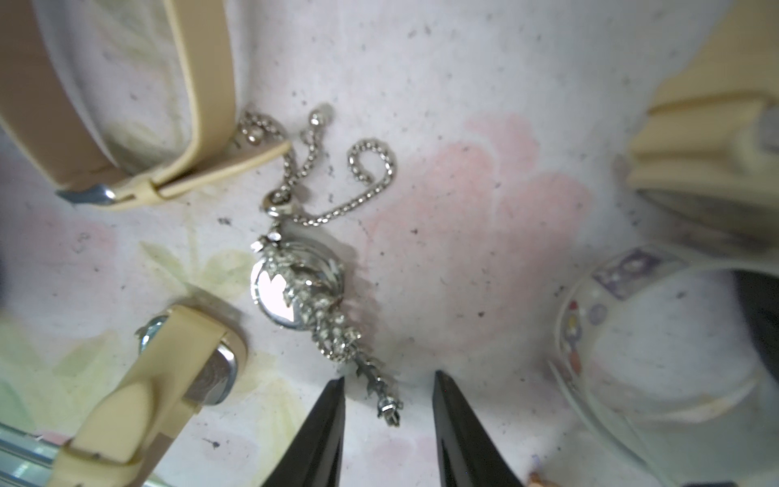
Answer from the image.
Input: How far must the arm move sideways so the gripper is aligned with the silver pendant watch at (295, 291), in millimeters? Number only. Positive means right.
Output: -27
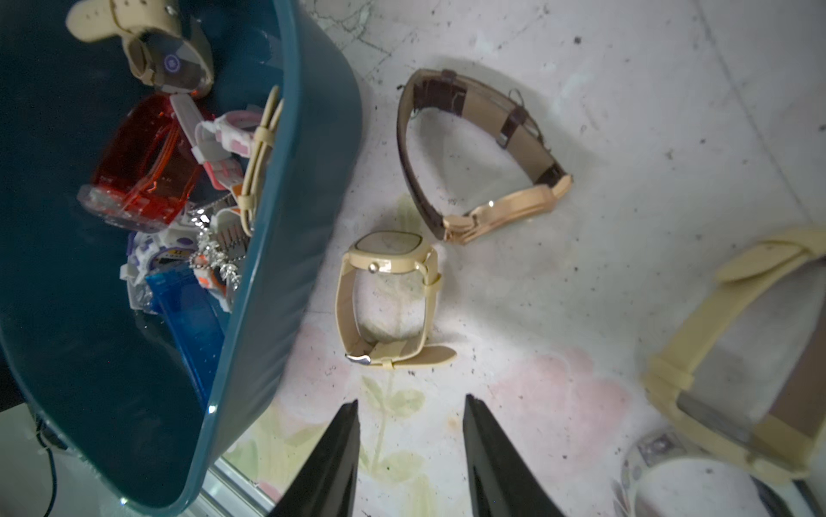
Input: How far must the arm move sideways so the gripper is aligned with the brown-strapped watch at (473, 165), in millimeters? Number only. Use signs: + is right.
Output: 29
